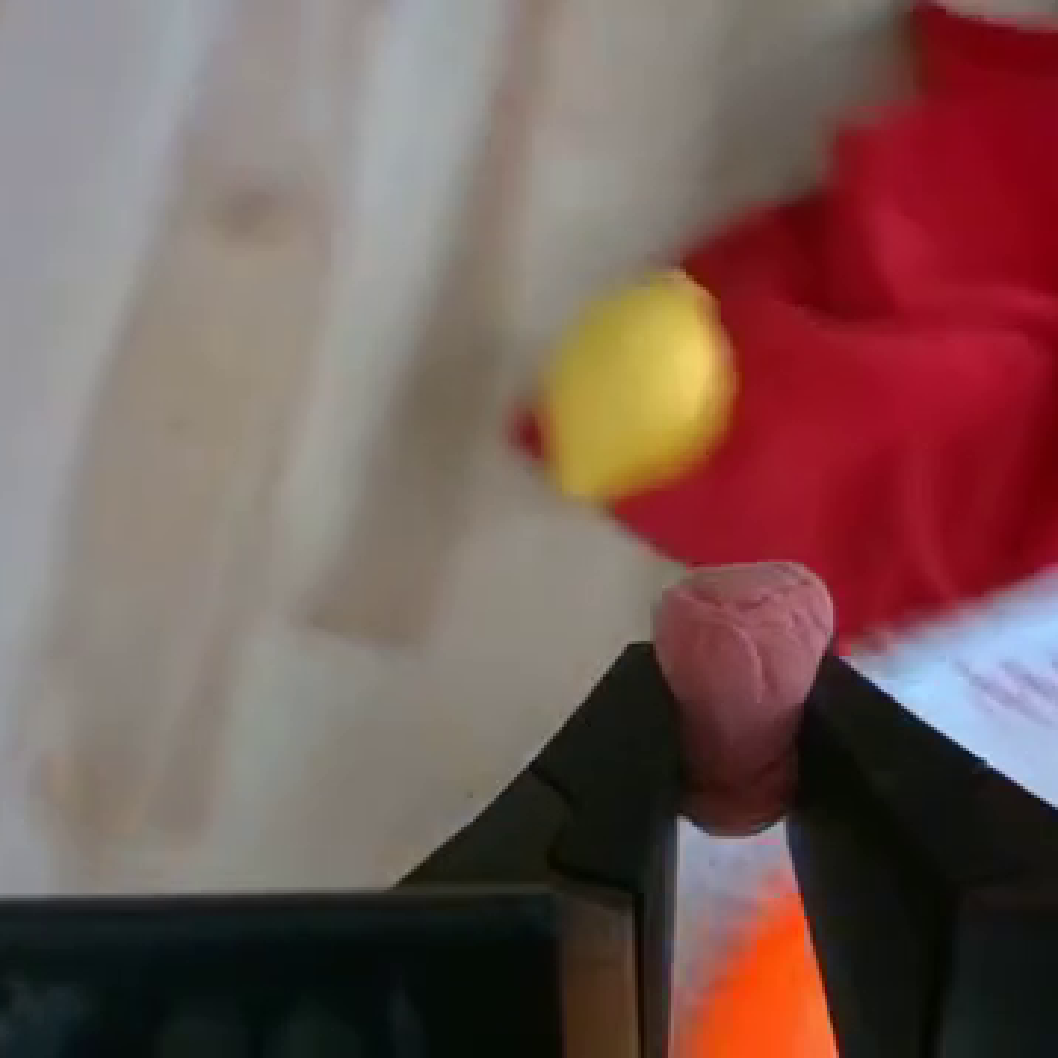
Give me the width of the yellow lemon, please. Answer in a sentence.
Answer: It's about 2 inches across.
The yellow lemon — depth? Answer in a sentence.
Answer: It's roughly 9 inches from the lens.
